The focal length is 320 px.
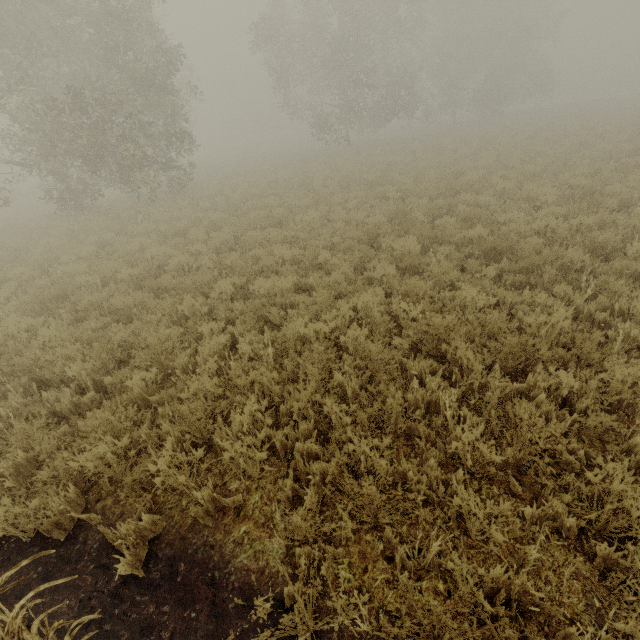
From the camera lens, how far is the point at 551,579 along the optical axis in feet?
8.57

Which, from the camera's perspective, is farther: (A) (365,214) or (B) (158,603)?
(A) (365,214)

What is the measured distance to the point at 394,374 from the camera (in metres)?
4.48

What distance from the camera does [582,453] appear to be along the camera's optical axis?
3205mm

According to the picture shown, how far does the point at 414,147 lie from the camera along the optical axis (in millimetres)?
24906

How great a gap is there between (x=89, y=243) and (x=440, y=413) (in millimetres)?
14310

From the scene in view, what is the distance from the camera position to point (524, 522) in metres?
2.98

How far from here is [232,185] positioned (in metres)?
20.6

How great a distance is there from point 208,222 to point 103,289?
4780 mm

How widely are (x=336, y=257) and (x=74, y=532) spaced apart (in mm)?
6991

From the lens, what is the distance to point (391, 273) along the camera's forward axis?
666 centimetres

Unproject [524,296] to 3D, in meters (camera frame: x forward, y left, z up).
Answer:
(5.61, -3.59, 0.41)

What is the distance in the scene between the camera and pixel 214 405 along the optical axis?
4.20 meters

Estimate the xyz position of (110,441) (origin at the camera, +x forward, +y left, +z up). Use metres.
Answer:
(3.94, 2.58, -1.50)

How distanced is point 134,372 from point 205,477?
2.31 m

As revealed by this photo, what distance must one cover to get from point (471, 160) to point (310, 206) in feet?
34.3

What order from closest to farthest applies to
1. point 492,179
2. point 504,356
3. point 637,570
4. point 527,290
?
point 637,570, point 504,356, point 527,290, point 492,179

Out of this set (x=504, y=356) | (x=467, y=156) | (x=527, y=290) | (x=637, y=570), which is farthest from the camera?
(x=467, y=156)

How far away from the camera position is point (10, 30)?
12.5 m

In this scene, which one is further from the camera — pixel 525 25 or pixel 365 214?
pixel 525 25

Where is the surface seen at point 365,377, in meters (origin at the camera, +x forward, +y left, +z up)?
(4.39, -0.62, -0.79)

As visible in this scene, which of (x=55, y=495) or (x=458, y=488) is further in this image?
(x=55, y=495)
